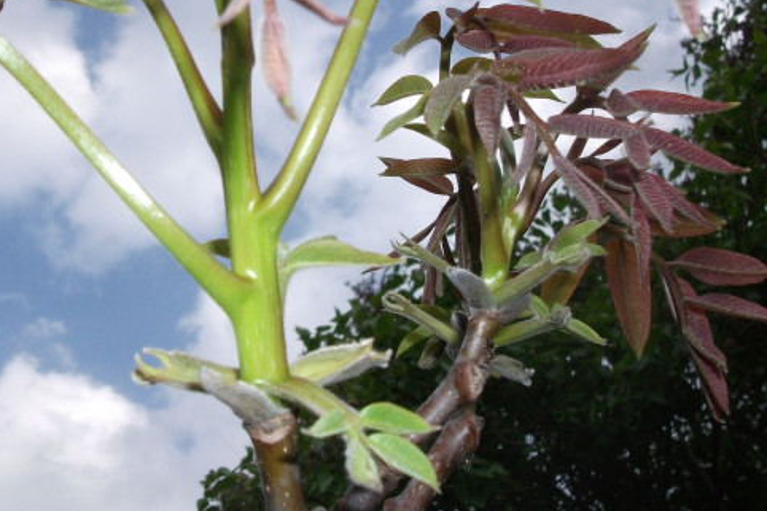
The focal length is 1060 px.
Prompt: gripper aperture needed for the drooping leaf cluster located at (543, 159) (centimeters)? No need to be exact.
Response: Roughly 12cm.

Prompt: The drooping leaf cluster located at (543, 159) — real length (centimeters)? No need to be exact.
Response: Roughly 17cm.

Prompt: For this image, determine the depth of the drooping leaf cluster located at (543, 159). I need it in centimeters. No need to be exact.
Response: Roughly 36cm.

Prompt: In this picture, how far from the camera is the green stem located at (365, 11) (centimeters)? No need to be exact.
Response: Roughly 30cm.

